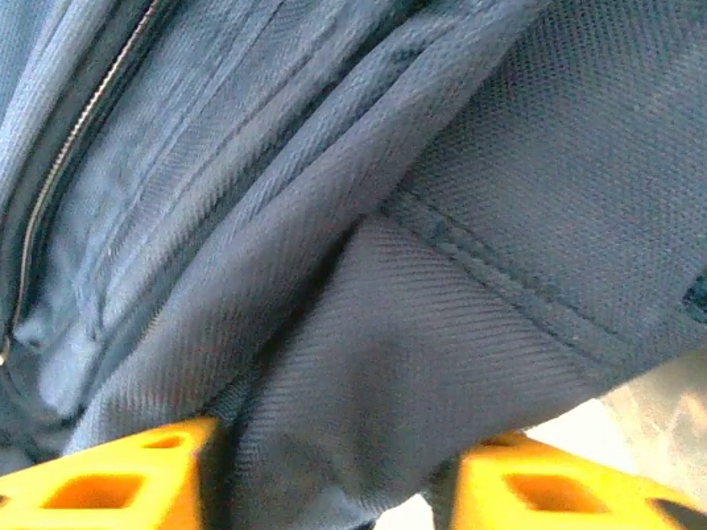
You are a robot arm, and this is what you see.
Tell me the distance from the viewpoint to the point at (46, 161). Use centimeters. Estimated at 9.4 centimeters.
Distance of the point at (492, 330) from the lens in centimeters? About 7.4 centimeters from the camera.
What's the depth to the point at (180, 265) in centimeters? 8.3 centimeters or so.
From where this photo was taken, how far away is the point at (352, 409) in centimeters? Its depth is about 7.8 centimeters.
